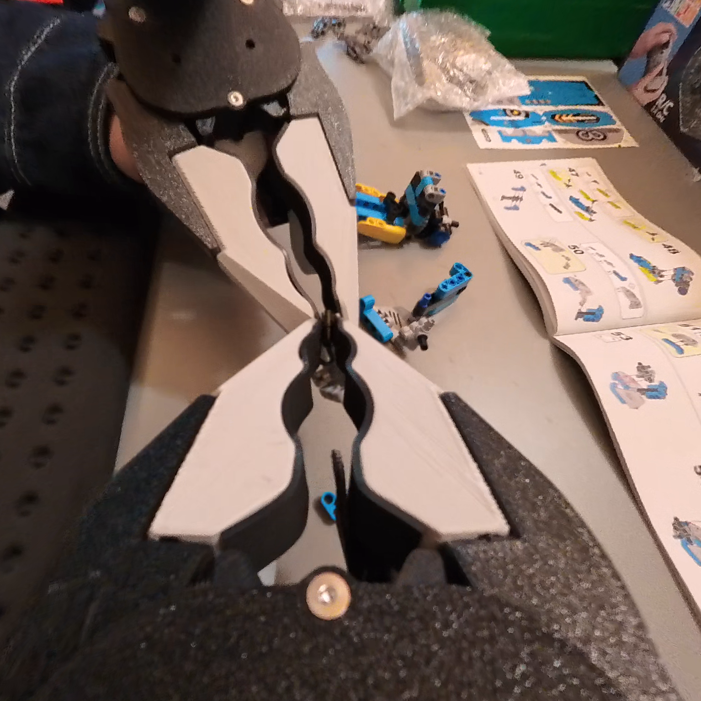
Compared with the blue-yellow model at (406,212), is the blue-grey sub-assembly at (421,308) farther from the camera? No.
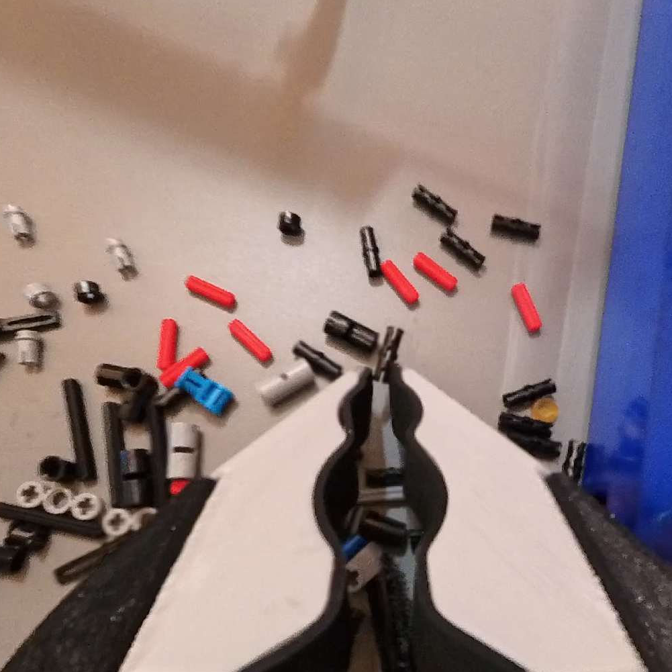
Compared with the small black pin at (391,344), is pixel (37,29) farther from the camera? Yes.
